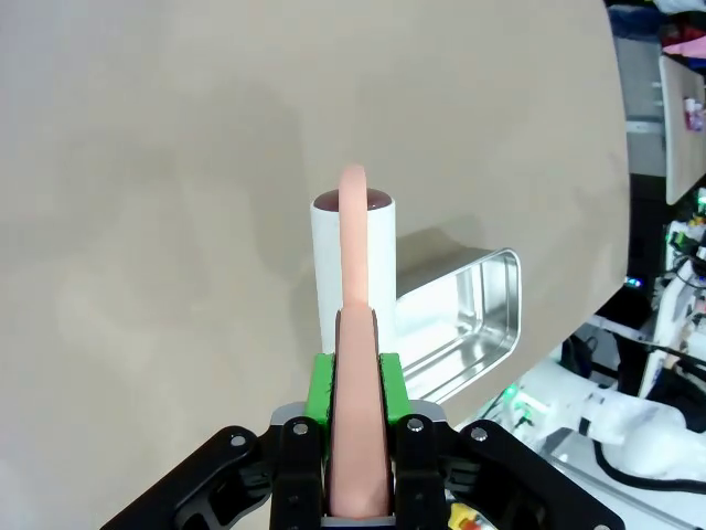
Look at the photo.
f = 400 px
farther from lens, the spot at pixel (x=235, y=163) or the spot at pixel (x=569, y=296):
spot at pixel (x=569, y=296)
viewer distance to the spot at pixel (x=260, y=84) (inches):
11.0
viewer distance to the spot at pixel (x=312, y=118) (inches):
12.1
the spot at pixel (x=618, y=327) vs the spot at pixel (x=351, y=459) farther:
spot at pixel (x=618, y=327)
Euclidean the spot at pixel (x=618, y=327)–the spot at pixel (x=91, y=20) (inches):
83.6
the spot at pixel (x=91, y=20) observed depth (inches):
7.9
